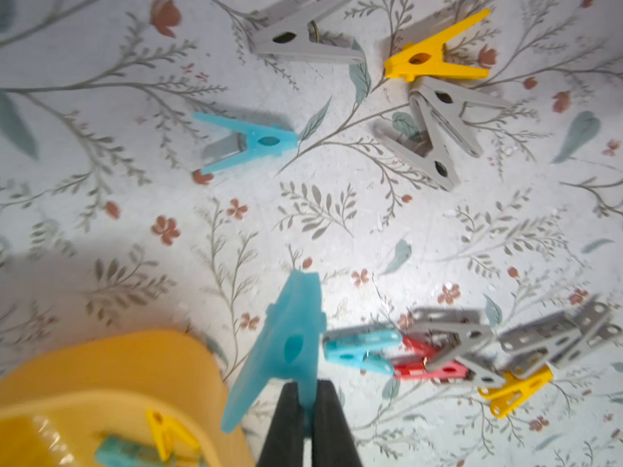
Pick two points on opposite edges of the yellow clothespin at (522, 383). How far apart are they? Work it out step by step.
Real span ≈ 5.5 cm
Edges: (490, 404), (548, 367)
Apparent span = √((548 - 490)² + (404 - 367)²) = 69 px
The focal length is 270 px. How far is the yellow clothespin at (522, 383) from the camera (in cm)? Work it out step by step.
Distance = focal length × real span / apparent span = 270 × 5.5 / 69 = 21.5 cm
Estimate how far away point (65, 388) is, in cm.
13.2
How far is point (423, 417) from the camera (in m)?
0.240
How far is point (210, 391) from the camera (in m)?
0.165
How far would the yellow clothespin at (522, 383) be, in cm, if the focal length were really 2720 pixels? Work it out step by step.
Distance = focal length × real span / apparent span = 2720 × 5.5 / 69 = 216.8 cm
